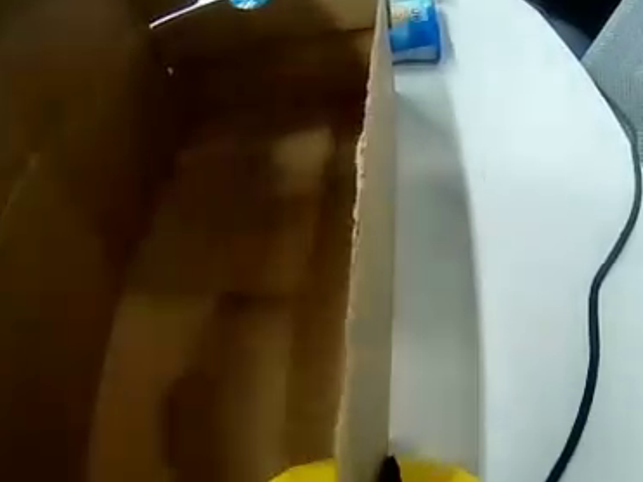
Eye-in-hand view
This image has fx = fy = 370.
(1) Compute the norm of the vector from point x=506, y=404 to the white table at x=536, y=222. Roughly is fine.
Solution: 86mm
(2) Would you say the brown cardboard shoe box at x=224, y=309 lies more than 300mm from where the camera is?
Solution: nope
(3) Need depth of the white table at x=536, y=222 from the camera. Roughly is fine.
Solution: 150mm
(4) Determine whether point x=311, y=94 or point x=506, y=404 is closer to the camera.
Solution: point x=506, y=404
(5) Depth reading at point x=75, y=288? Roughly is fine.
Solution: 153mm
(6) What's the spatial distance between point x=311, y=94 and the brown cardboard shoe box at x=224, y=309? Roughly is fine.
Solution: 151mm
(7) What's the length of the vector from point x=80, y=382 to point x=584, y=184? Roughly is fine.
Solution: 278mm
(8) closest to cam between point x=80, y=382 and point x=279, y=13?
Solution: point x=80, y=382
